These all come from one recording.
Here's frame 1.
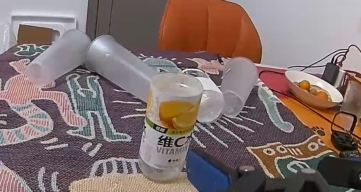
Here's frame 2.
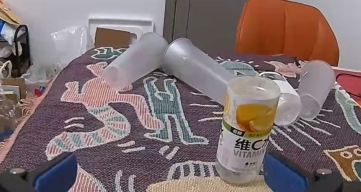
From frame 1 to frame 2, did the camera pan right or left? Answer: left
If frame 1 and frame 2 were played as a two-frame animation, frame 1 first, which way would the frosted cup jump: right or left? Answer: right
